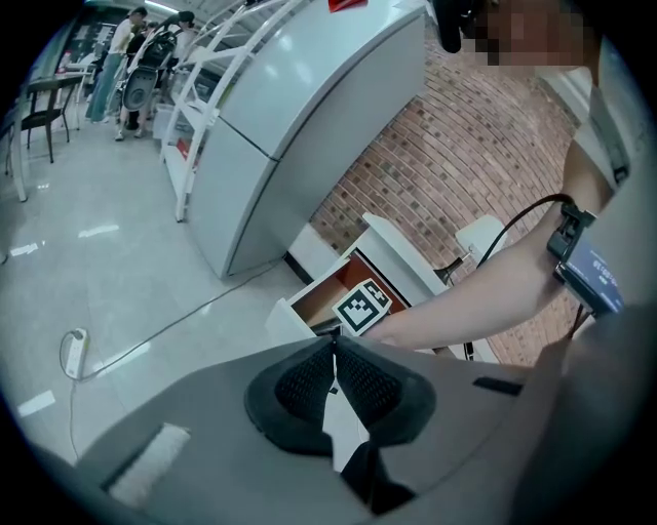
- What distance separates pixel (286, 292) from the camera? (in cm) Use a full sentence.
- Pixel (286, 292) is at a depth of 100.4 cm.
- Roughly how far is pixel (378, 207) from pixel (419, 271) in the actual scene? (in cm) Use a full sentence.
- Taking depth into account, pixel (378, 207) and pixel (419, 271) are 64.5 cm apart.
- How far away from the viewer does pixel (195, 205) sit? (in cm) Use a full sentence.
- From the viewpoint of this photo, pixel (195, 205) is 66.9 cm away.
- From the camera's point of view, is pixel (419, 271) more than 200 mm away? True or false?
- true
